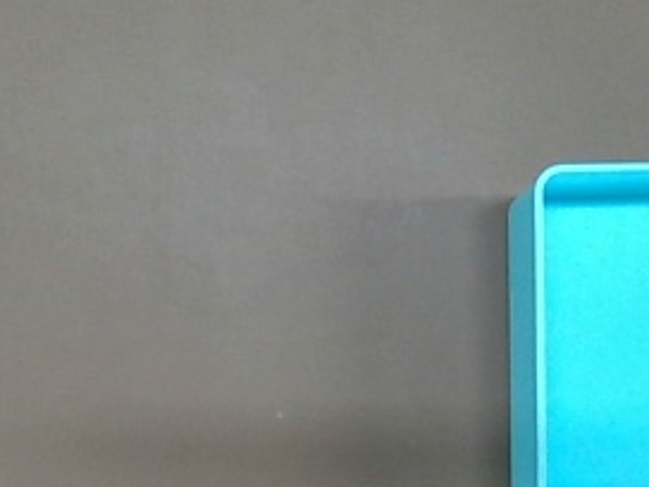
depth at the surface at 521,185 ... 60.3 centimetres
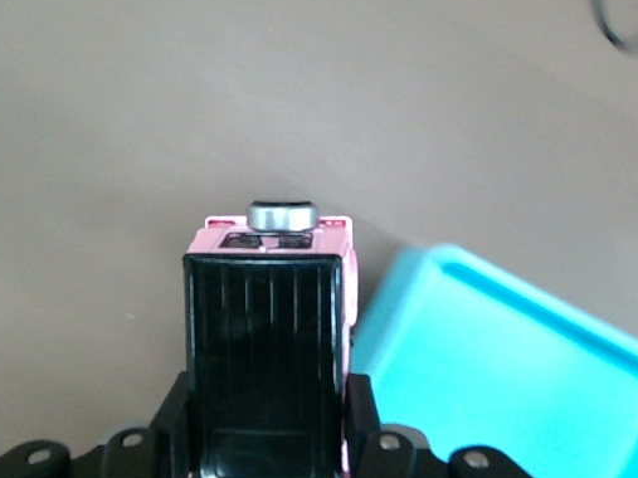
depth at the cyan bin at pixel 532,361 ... 35.5 centimetres
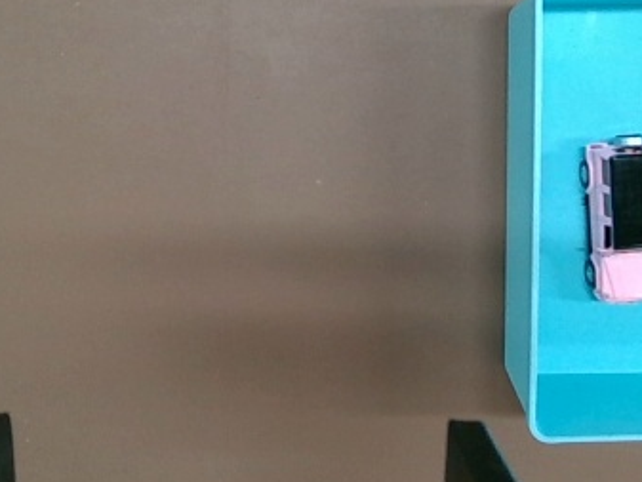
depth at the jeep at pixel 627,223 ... 55.3 centimetres
